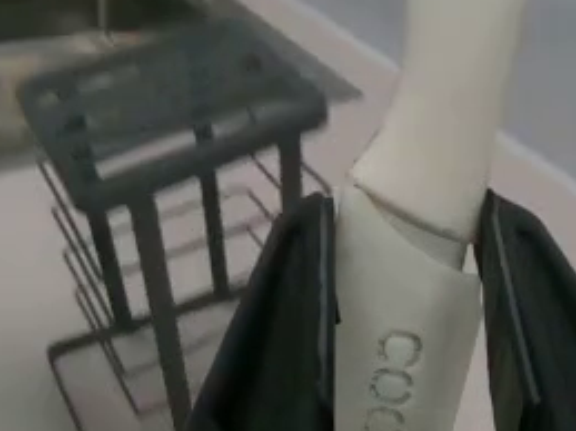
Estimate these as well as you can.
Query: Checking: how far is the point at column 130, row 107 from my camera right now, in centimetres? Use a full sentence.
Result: Looking through the camera, the point at column 130, row 107 is about 36.6 cm away.
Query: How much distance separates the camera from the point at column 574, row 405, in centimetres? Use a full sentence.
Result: The point at column 574, row 405 sits 8.2 cm from the camera.
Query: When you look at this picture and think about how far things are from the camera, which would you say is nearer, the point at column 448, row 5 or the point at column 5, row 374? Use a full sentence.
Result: Weighing the point at column 448, row 5 against the point at column 5, row 374 for camera distance, the nearer is the point at column 448, row 5.
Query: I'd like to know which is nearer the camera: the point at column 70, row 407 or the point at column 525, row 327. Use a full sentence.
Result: Of the point at column 70, row 407 and the point at column 525, row 327, the shallower in depth is the point at column 525, row 327.
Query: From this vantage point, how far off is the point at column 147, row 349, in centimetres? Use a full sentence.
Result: Relative to the camera, the point at column 147, row 349 sits at a depth of 52.7 cm.
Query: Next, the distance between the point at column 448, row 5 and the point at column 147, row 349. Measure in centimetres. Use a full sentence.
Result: The distance of the point at column 448, row 5 from the point at column 147, row 349 is about 45.4 cm.
